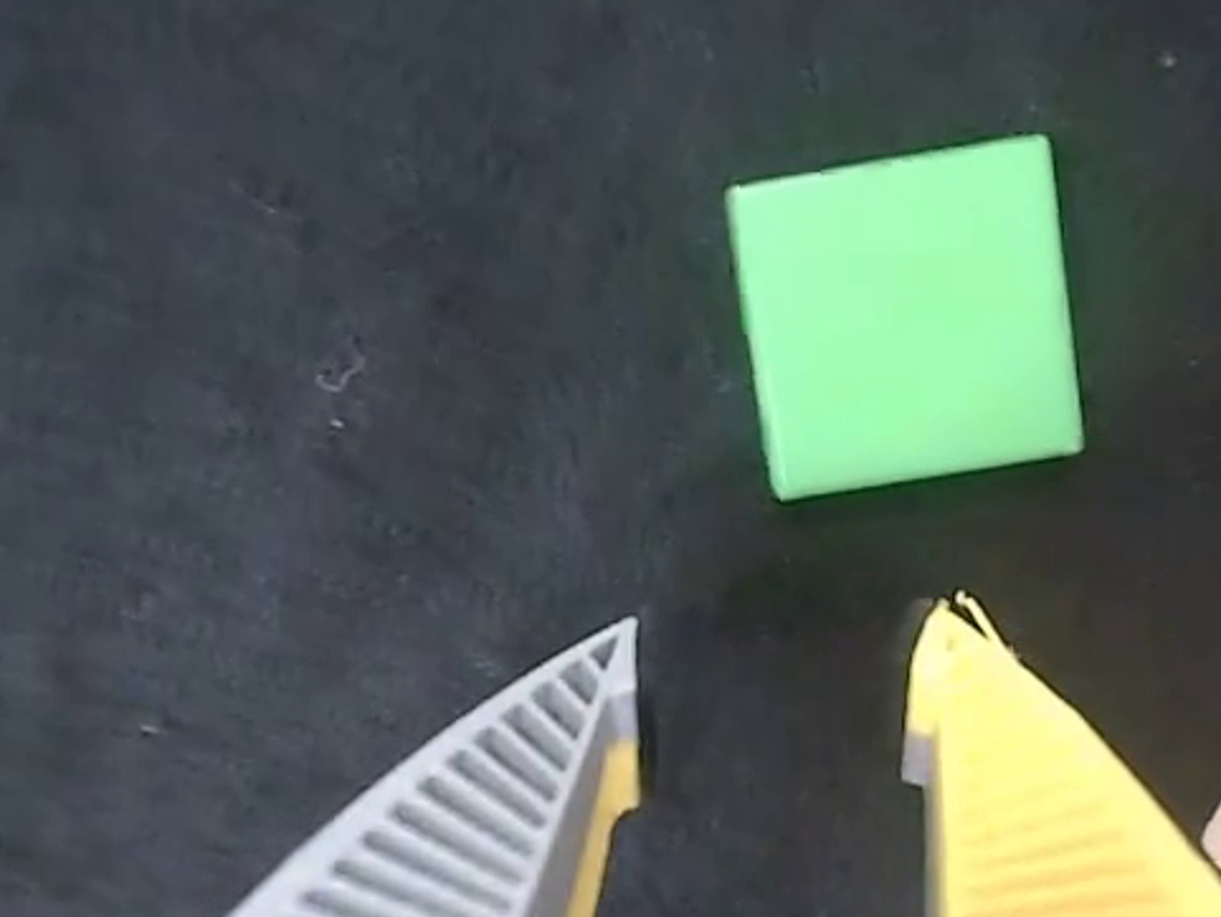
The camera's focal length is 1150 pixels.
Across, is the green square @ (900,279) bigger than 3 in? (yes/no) No.
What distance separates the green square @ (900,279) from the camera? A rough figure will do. About 5 in.
